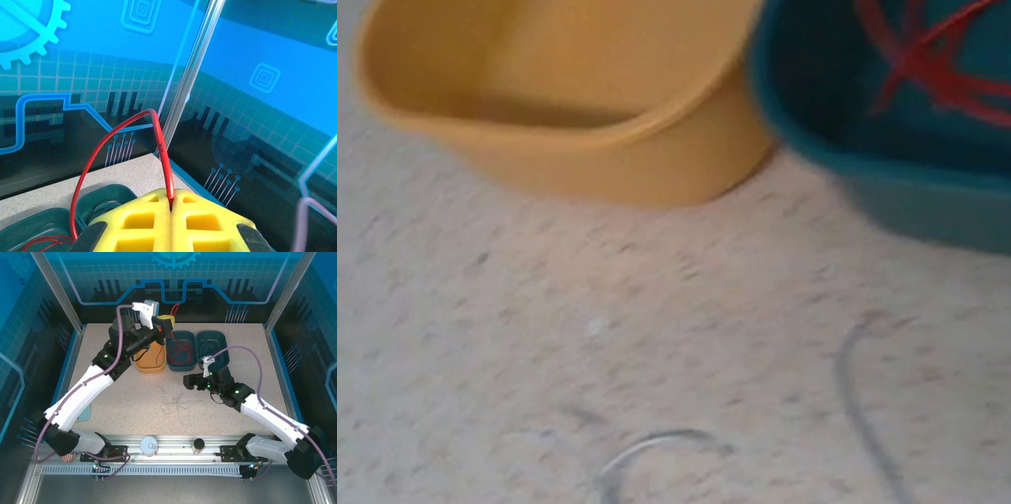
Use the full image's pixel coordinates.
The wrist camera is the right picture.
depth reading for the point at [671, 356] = 13.4 in.
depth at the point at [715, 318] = 13.4 in.
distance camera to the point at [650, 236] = 14.6 in.
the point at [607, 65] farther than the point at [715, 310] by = 2.9 in.
